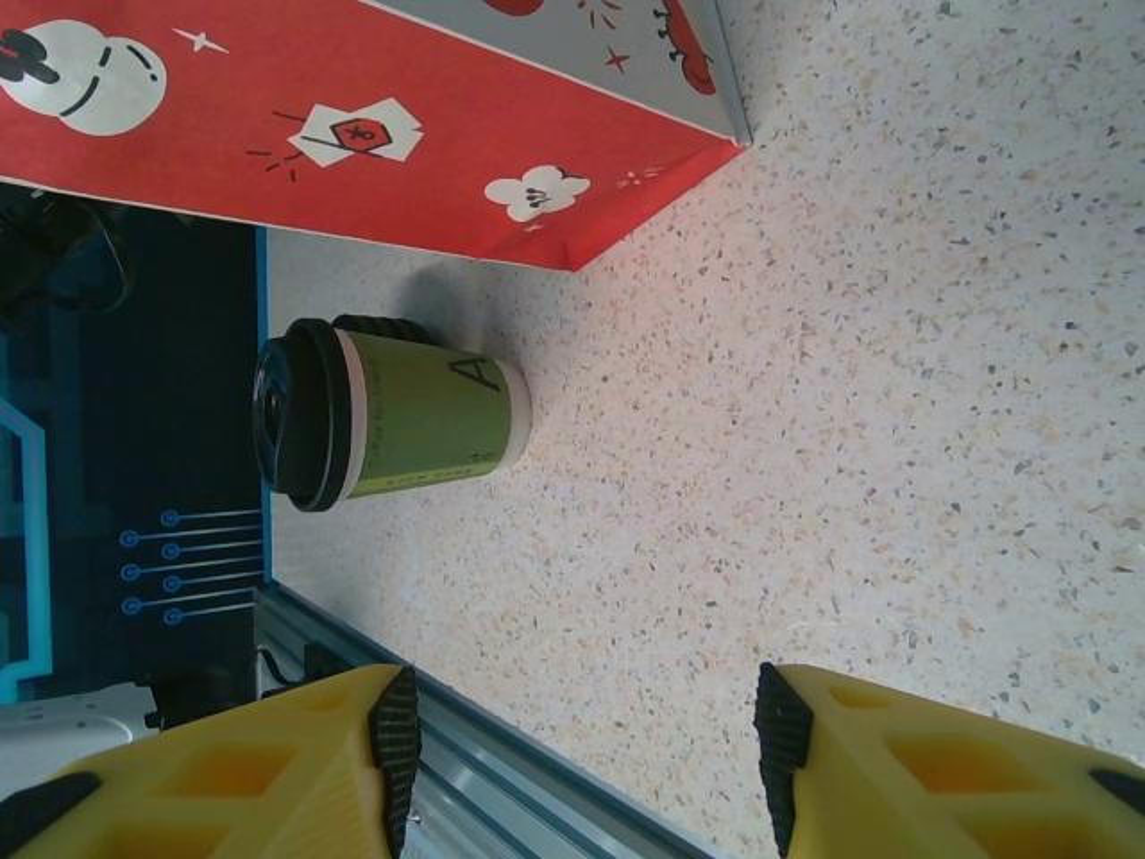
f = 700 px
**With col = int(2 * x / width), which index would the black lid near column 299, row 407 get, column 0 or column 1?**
Column 0

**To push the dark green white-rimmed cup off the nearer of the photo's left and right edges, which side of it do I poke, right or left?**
Right

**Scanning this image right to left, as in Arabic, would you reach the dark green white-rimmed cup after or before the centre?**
After

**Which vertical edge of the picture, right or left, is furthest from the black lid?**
Right

